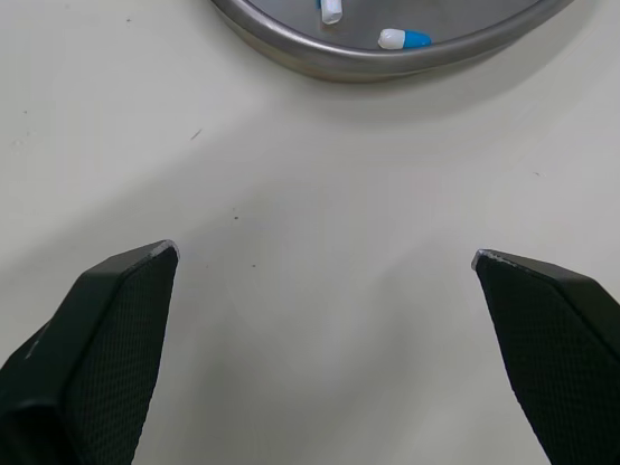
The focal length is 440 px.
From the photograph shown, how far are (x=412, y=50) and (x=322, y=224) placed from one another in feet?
0.196

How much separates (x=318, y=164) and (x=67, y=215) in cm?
8.0

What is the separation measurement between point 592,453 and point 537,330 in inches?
0.80

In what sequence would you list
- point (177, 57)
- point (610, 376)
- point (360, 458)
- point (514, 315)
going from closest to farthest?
point (610, 376) < point (514, 315) < point (360, 458) < point (177, 57)

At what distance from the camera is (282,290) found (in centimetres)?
13.4

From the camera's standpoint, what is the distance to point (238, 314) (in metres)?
0.130

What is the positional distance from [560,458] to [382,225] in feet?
0.271

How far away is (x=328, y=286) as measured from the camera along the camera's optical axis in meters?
0.136

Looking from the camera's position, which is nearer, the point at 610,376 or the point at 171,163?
the point at 610,376

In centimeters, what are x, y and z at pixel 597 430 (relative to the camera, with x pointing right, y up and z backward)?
(4.2, -2.9, -6.4)

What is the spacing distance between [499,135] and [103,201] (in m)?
0.136

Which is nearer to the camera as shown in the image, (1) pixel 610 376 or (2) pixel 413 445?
(1) pixel 610 376

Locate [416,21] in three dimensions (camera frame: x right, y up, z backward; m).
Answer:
(0.039, 0.077, -0.160)

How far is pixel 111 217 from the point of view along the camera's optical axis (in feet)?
0.438

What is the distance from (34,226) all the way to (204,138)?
0.059 m

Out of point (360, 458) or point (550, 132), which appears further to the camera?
point (550, 132)

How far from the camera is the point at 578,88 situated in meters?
0.164

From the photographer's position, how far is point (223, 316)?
0.421ft

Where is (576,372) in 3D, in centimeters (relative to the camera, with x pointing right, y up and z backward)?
(4.1, -2.2, -6.8)

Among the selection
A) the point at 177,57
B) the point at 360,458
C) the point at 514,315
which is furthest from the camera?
the point at 177,57

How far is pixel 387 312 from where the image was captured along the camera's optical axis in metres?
0.136

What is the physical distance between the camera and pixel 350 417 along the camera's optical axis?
128 millimetres

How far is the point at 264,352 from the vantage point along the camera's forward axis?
0.419 feet
